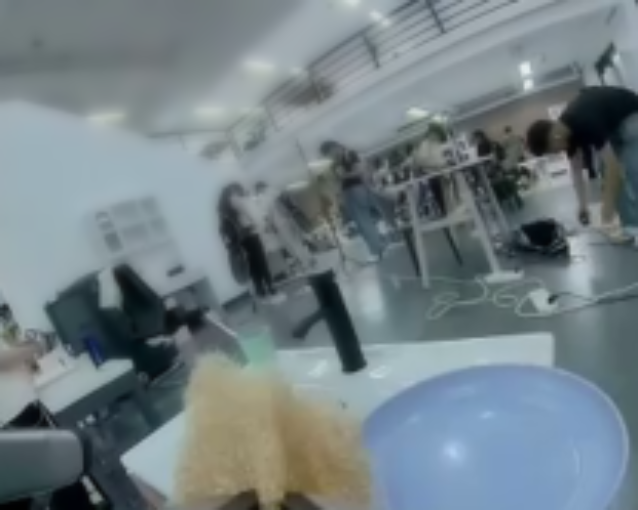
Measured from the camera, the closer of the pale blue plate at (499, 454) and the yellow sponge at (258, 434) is the yellow sponge.
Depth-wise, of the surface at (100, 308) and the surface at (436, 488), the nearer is the surface at (436, 488).
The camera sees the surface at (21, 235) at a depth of 247 cm.
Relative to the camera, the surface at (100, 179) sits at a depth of 353 cm.
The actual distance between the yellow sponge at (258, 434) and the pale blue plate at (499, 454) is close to 26 cm.
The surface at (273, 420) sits 11 cm from the camera.
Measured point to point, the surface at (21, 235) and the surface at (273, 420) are 358 cm apart.
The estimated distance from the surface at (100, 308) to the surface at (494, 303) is 242 cm.
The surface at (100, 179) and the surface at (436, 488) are 434 cm apart.
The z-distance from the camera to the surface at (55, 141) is 313 cm.
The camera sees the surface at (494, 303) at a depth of 172 cm.
